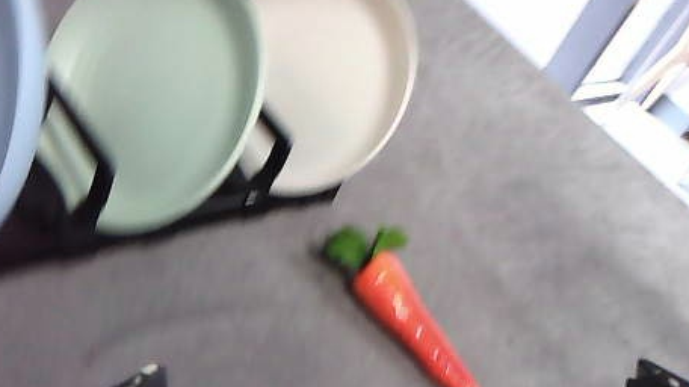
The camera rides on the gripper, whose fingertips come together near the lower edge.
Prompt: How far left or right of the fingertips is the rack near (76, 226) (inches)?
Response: left: 8.7 in

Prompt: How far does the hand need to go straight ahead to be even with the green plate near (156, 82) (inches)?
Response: approximately 15.8 in

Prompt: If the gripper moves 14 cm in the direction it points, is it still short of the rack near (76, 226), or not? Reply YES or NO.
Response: YES

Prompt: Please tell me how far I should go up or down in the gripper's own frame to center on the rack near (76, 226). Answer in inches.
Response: down: 3.1 in

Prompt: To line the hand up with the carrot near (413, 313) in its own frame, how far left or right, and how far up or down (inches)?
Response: right: 0.4 in, down: 6.8 in

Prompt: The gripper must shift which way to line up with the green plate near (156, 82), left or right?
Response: left

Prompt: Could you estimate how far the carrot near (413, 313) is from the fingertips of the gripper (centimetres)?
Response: approximately 42.2 cm

